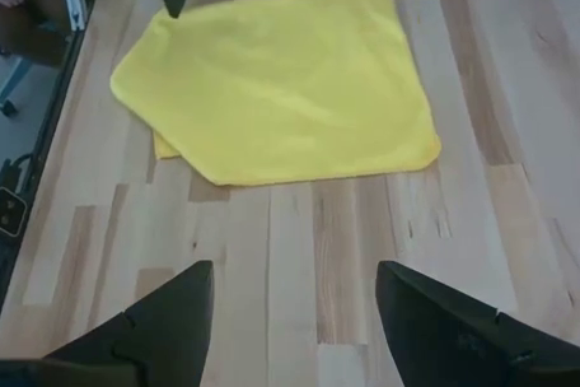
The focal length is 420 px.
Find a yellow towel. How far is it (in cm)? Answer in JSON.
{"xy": [270, 82], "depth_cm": 50.8}
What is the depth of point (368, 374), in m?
0.349
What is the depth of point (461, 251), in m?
0.386
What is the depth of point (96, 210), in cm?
45.7
